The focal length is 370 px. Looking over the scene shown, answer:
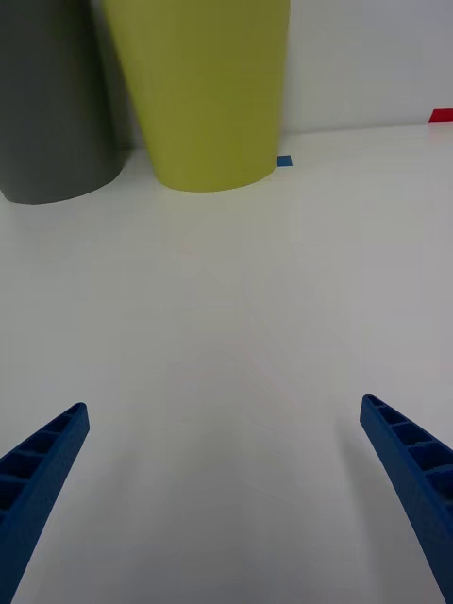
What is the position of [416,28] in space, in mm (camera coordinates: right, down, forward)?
(246, -351, 466)

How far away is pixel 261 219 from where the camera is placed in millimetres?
367

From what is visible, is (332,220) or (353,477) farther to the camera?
(332,220)

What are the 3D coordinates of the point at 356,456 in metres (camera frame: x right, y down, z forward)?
(0.064, 0.073, 0.178)

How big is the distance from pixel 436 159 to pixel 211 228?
30.0 centimetres

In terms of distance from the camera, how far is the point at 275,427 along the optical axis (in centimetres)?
19.3

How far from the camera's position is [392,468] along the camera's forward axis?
0.12 metres

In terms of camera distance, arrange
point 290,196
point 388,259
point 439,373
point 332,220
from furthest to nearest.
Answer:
1. point 290,196
2. point 332,220
3. point 388,259
4. point 439,373

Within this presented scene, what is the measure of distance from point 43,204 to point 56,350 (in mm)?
265

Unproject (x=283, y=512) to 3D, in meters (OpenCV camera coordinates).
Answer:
(0.027, 0.091, 0.161)

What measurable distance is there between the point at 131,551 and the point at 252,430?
0.08 metres

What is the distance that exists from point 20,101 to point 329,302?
35.6 cm

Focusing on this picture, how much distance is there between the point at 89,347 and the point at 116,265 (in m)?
0.10

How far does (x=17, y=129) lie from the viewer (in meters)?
0.38

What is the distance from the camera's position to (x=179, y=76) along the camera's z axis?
1.132ft

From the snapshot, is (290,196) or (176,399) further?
(290,196)

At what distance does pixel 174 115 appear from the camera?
1.228ft

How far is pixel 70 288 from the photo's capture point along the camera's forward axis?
1.000ft

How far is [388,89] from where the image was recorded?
1.688ft

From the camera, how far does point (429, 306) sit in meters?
0.25

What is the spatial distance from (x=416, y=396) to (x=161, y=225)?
27.5 centimetres

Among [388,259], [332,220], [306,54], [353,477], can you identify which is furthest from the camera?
[306,54]

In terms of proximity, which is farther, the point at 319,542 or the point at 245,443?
the point at 245,443
